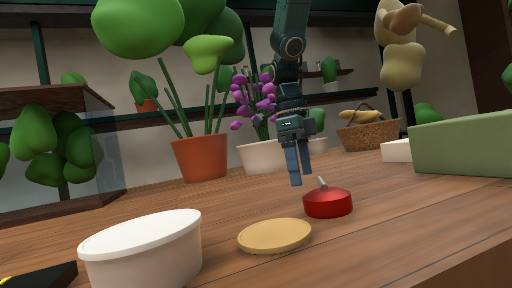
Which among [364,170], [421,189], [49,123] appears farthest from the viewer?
[49,123]

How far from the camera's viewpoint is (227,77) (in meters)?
3.03

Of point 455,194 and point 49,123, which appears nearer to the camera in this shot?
point 455,194

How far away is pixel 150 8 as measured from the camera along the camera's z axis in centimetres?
128.0

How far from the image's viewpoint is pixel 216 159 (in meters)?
1.44

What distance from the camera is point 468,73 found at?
3.64 metres

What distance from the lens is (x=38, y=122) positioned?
1114mm

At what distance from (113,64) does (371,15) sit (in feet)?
13.07

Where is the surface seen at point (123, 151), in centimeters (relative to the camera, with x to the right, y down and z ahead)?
(-182.3, 10.3, 317.2)

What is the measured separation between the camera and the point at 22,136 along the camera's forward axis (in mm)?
1091

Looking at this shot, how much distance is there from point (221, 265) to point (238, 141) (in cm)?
335.6

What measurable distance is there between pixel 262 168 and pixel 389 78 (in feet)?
6.65

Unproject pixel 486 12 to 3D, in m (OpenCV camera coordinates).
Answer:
(3.272, -1.867, 3.273)

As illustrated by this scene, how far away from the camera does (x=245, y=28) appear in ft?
10.55

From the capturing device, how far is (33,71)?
2.92 metres

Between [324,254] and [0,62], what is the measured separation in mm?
4241

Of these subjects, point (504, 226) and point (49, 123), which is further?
point (49, 123)

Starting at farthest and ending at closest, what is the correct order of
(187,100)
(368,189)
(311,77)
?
(311,77), (187,100), (368,189)

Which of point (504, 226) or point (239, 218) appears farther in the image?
point (239, 218)

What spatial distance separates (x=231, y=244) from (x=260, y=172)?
35.63 inches

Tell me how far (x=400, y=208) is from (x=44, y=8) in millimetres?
3462

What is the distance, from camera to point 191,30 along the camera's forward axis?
159.7cm

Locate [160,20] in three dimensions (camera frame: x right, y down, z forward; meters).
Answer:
(-0.540, -0.699, 1.304)
